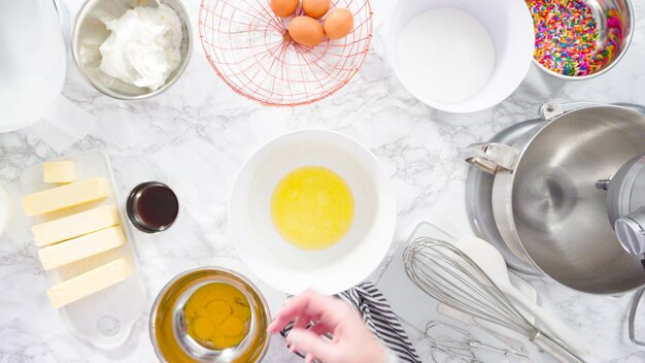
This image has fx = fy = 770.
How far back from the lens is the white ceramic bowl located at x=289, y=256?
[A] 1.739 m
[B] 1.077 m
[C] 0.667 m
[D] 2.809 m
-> [B] 1.077 m
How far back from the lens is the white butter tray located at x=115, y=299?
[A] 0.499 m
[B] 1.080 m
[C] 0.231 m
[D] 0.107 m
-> [B] 1.080 m
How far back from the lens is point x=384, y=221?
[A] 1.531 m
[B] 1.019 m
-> [B] 1.019 m
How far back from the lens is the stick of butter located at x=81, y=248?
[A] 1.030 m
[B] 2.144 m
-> [A] 1.030 m
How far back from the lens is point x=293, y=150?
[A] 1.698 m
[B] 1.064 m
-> [B] 1.064 m
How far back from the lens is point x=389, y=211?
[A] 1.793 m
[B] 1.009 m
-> [B] 1.009 m
